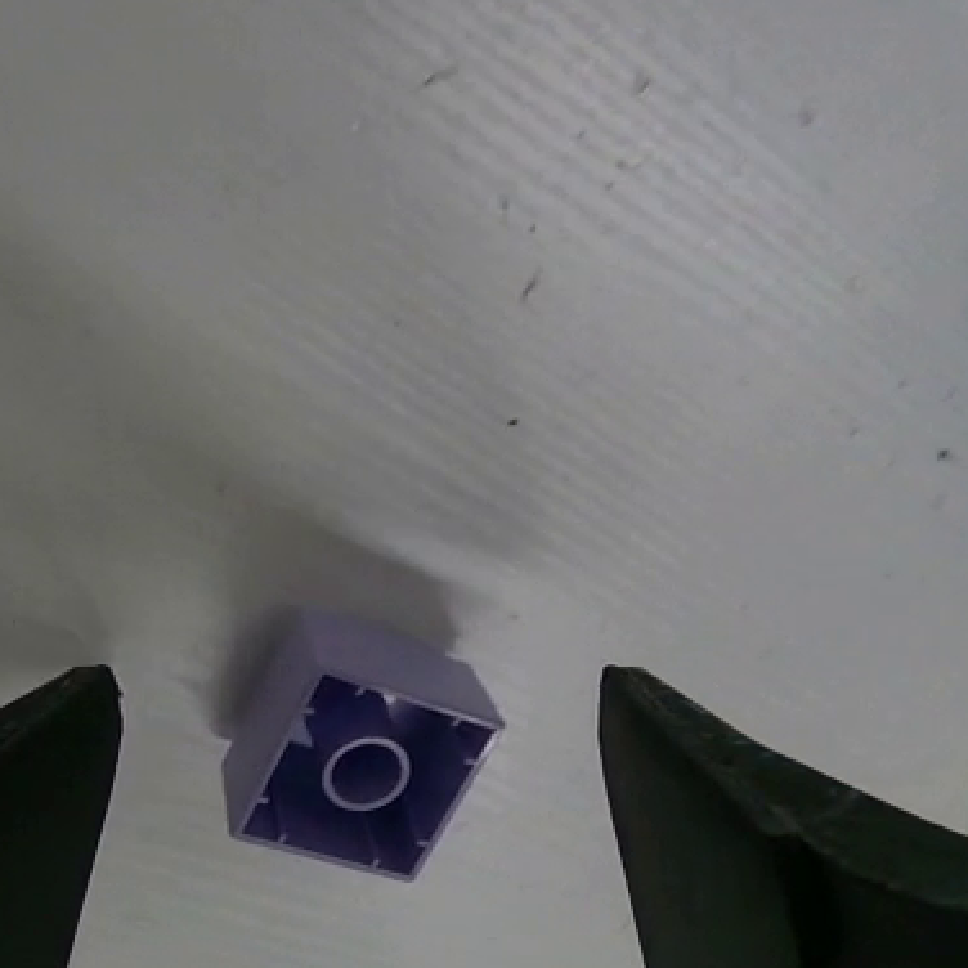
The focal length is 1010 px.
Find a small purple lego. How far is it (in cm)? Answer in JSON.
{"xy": [369, 729], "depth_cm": 15.0}
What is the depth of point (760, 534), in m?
0.174
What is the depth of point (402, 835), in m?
0.160
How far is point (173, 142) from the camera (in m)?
0.129
